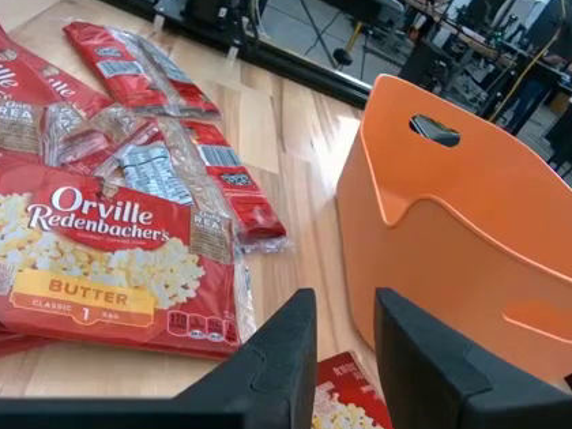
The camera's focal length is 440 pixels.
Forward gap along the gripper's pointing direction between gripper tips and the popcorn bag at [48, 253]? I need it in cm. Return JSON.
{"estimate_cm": 8.6}
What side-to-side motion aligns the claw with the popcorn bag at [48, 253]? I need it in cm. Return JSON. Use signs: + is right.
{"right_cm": -12.9}
